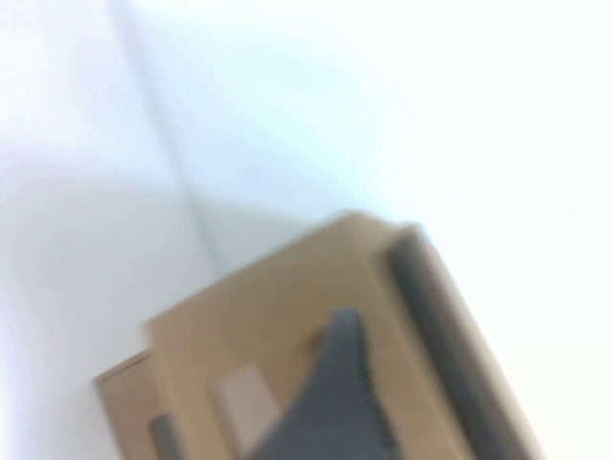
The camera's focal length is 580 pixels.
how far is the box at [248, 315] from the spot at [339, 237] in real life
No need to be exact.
2 inches
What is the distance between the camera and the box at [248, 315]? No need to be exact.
11 inches
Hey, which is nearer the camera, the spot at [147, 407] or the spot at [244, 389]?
the spot at [244, 389]
